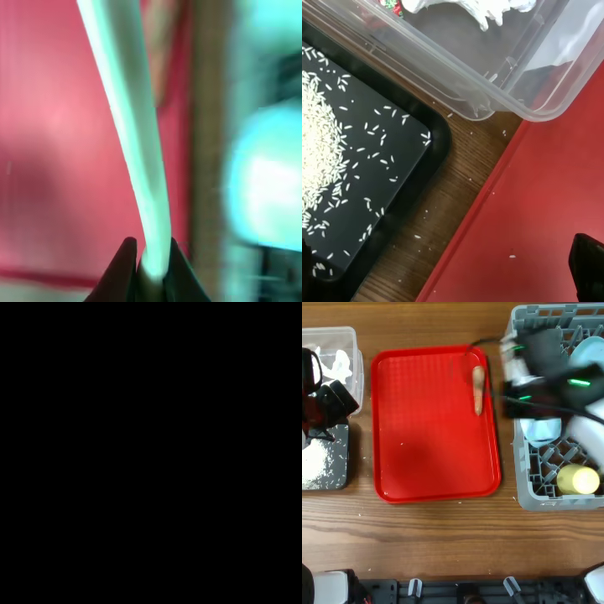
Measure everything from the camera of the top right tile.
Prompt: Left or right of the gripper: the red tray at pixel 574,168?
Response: right

